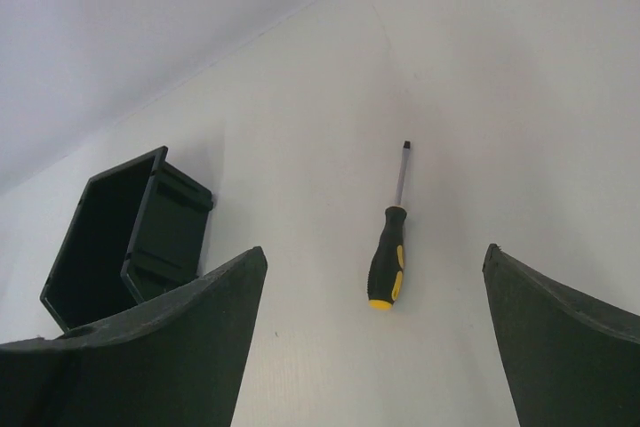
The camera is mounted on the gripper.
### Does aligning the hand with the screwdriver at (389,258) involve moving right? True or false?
True

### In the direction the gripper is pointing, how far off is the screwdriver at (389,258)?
About 70 mm along the axis.

